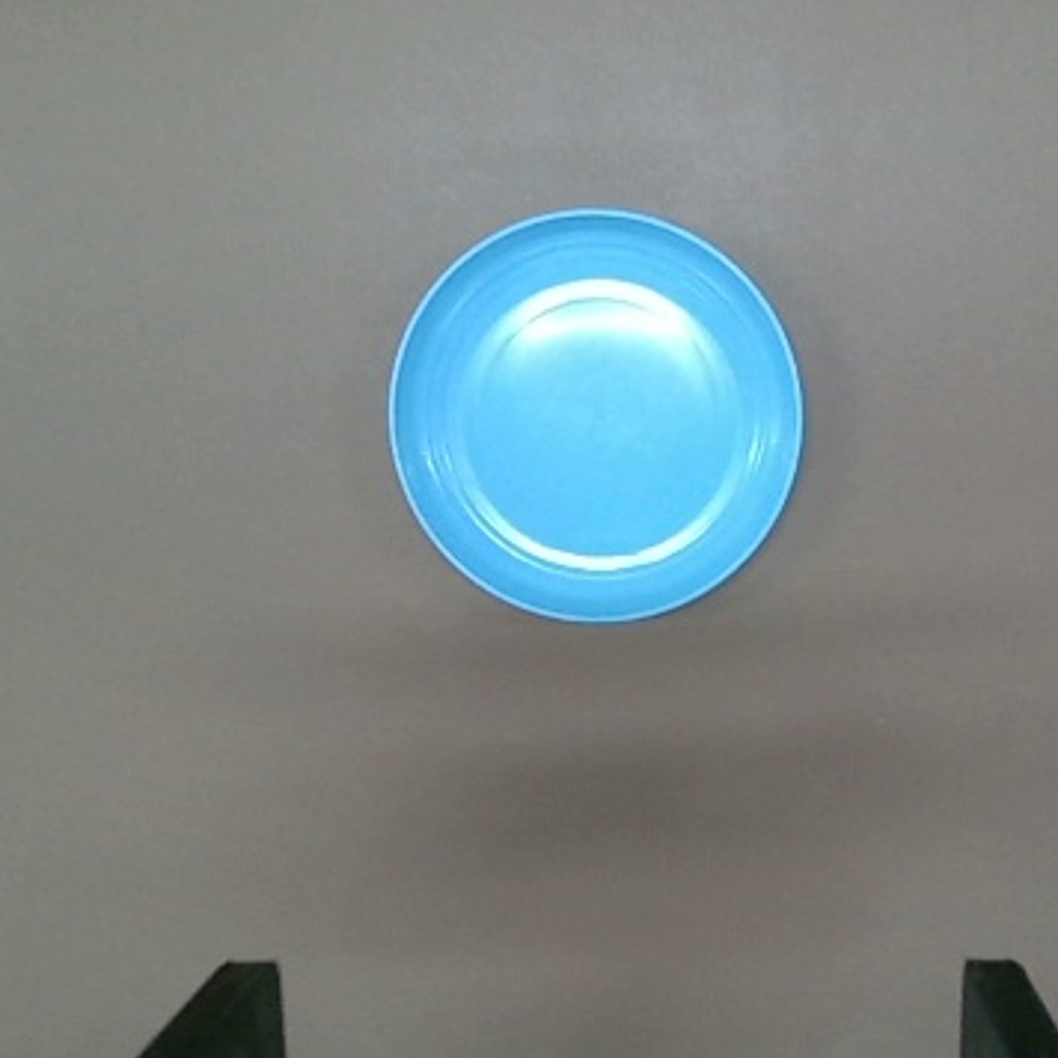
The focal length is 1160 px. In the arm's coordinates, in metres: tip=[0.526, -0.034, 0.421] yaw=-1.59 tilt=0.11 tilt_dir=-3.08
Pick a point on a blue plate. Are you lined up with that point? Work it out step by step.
Blue plate: pixel (592, 372)
Going straight down, the gripper lands at: (670, 510)
Error right in the picture ≈ -0.036 m
Error up in the picture ≈ 0.068 m
Picture right, in the arm's axes = (cos(yaw), sin(yaw)) = (cos(-1.59), sin(-1.59)) = (-0.019, -1.000)
Picture up, in the arm's axes = (-sin(yaw), cos(yaw)) = (1.000, -0.019)
Move = error right * picture right + error up * picture up = -0.036 * (-0.019, -1.000) + 0.068 * (1.000, -0.019) = (0.069, 0.035) m
Target = tip + move = (0.526, -0.034) + (0.069, 0.035) = (0.595, 0.001) m
Length of the move = sqrt(0.069^2 + 0.035^2) = 0.077 m
Lined up (within 0.02 m)? 0.077 >= 0.02, so no
